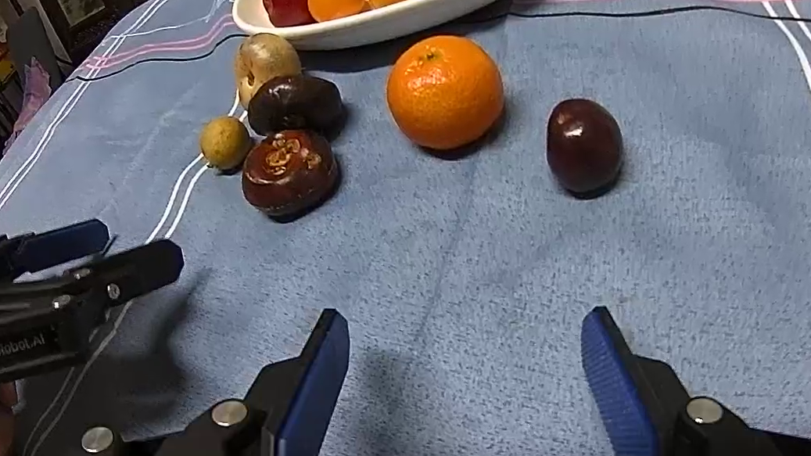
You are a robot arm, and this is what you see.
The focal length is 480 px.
[request] With x set to the dark plum's center column, would img[:, :x] contain the loose orange located at column 446, row 92's center?
[reply] Yes
[request] If the dark plum and the loose orange located at column 446, row 92 were accidentally swapped, on which side of the loose orange located at column 446, row 92 would the dark plum then be, left or right?
[reply] Left
